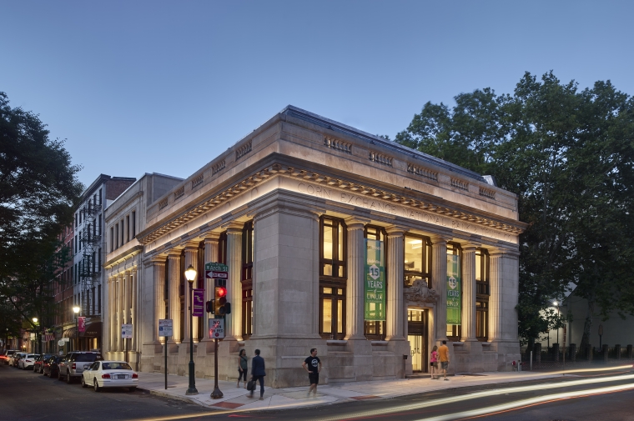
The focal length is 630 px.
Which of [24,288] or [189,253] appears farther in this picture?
[24,288]

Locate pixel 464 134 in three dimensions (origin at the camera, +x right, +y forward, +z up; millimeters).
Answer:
(13201, 56906, 6806)

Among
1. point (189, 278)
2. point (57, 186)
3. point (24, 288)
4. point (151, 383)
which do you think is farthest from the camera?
point (24, 288)

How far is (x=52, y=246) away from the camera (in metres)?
42.7

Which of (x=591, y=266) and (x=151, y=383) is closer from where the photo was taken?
(x=151, y=383)

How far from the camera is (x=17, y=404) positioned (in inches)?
881

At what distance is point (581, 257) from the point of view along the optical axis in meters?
42.6

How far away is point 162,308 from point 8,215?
428 inches

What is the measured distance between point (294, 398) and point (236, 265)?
32.4ft

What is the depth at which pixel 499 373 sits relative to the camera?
113ft

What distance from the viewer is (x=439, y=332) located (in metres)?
33.2

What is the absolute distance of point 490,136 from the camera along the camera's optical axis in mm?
55312

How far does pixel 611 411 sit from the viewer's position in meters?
16.6

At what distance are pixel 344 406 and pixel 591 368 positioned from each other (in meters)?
23.3

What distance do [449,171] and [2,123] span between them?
24514 mm

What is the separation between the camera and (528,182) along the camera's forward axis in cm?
4325

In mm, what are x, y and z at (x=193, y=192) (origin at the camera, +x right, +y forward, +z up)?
(-6955, 35875, 1037)

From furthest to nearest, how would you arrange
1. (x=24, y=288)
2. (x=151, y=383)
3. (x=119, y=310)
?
(x=24, y=288)
(x=119, y=310)
(x=151, y=383)

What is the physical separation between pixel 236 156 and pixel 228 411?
48.2ft

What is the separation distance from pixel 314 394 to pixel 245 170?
10.6m

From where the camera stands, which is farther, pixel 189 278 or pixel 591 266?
pixel 591 266

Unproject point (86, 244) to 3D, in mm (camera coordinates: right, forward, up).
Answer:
(-23440, 64500, -3476)

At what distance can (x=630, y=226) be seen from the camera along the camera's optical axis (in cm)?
4166
